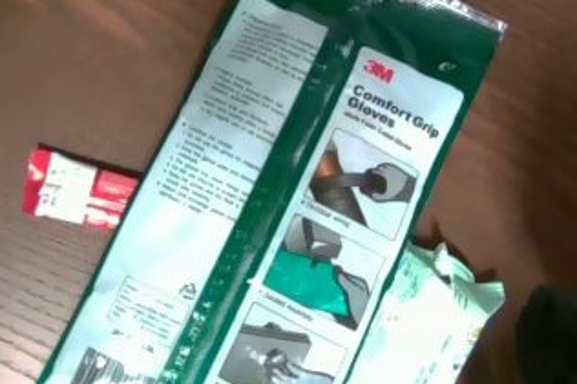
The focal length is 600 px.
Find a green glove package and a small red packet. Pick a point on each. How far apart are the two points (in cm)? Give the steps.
Green glove package: at (210, 346), depth ≈ 28.3 cm
Small red packet: at (81, 191), depth ≈ 30.4 cm
Gap across the image ≈ 9.8 cm
Depth gap = 30.4 − 28.3 = 2.1 cm
Total distance = √(gap across the image² + depth gap²) = √(9.8² + 2.1²) = 10.0 cm
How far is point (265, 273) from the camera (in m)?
0.289
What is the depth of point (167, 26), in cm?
32.4
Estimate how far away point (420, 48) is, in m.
0.312
